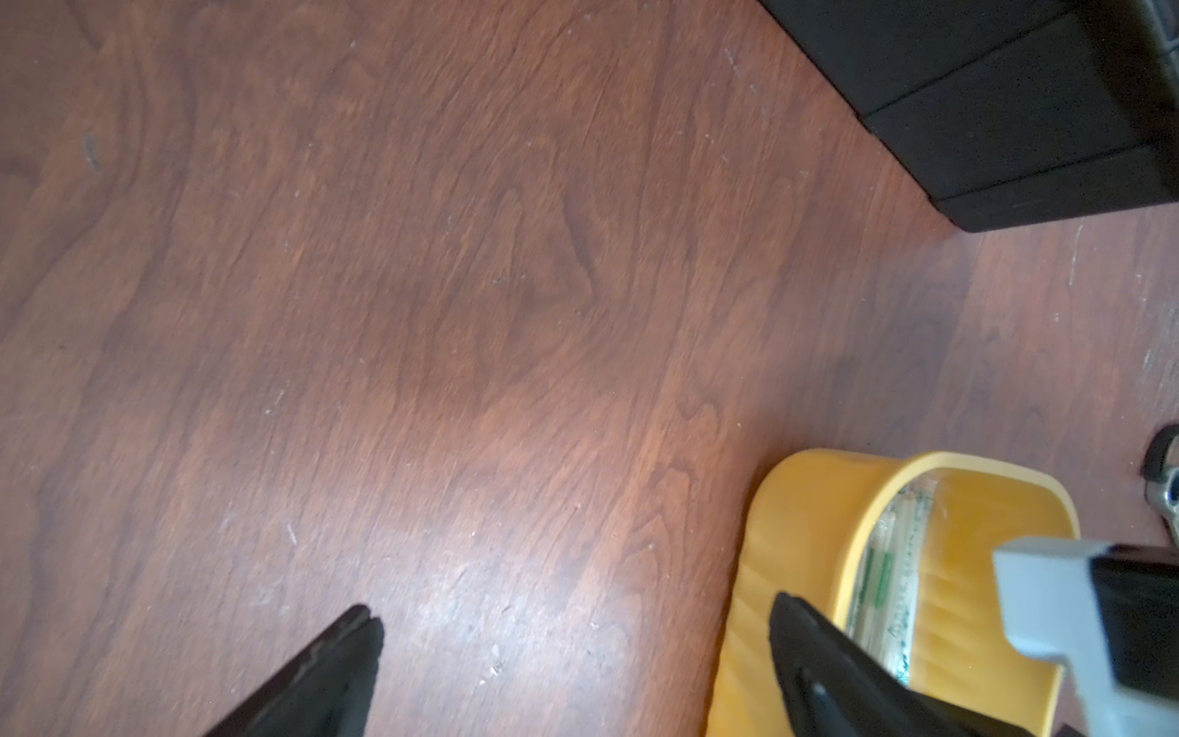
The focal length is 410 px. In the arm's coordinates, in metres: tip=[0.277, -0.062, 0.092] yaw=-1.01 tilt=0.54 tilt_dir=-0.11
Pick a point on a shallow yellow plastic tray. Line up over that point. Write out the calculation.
Shallow yellow plastic tray: pixel (820, 500)
Going straight down, the gripper lands at: (514, 493)
Offset right in the image ~ 0.121 m
Offset up in the image ~ -0.004 m
Image right, in the arm's axes = (cos(yaw), sin(yaw)) = (cos(-1.01), sin(-1.01)) = (0.532, -0.847)
Image up, in the arm's axes = (-sin(yaw), cos(yaw)) = (0.847, 0.532)
Move = offset right * image right + offset up * image up = 0.121 * (0.532, -0.847) + (-0.004) * (0.847, 0.532) = (0.061, -0.105) m
New position = tip + move = (0.277, -0.062) + (0.061, -0.105) = (0.338, -0.167) m
Distance to move = sqrt(0.061**2 + (-0.105)**2) = 0.121 m
Lined up to begin with (within 0.02 m)? 0.121 >= 0.02, so no
